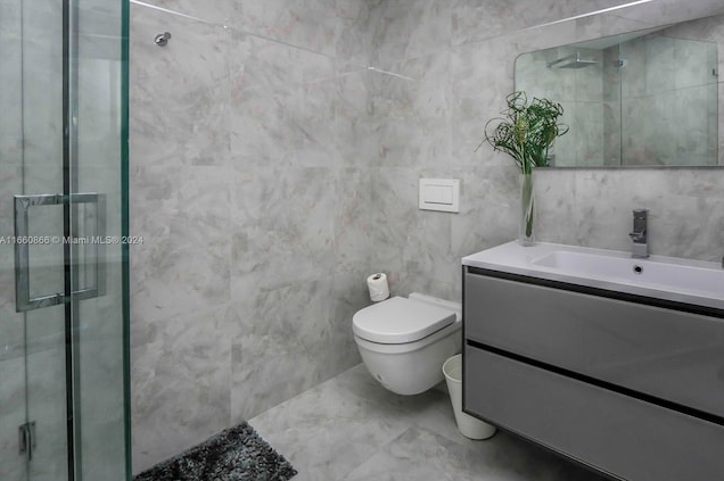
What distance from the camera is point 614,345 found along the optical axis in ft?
3.83

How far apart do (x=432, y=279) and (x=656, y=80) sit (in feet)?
4.19

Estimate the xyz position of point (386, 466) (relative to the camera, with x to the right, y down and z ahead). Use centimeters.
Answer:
(10, 89, 162)

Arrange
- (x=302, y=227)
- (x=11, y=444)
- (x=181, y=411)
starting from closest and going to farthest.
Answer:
(x=11, y=444), (x=181, y=411), (x=302, y=227)

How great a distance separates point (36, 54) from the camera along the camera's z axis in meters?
0.81

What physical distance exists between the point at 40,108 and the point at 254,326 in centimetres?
129

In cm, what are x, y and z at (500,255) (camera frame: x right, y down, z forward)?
(52, 6, 155)

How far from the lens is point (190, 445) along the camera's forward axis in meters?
1.72

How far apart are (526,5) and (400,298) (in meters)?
1.47

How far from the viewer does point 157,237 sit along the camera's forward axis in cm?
157

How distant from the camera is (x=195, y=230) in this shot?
167cm

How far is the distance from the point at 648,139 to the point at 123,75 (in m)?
1.68

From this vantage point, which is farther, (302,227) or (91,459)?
(302,227)

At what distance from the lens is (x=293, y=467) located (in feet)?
5.26

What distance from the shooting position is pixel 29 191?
2.74 feet

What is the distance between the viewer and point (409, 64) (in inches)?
87.5

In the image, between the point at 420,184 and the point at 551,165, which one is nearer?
the point at 551,165

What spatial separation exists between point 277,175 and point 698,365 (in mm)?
1669

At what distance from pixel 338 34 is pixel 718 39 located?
158 centimetres

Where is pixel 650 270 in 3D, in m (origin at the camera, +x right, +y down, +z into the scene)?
(1.00, 0.10, 1.43)

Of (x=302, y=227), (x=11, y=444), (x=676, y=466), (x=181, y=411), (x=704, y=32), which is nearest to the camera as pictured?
(x=11, y=444)

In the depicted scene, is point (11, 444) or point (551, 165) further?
point (551, 165)

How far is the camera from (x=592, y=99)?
163 cm
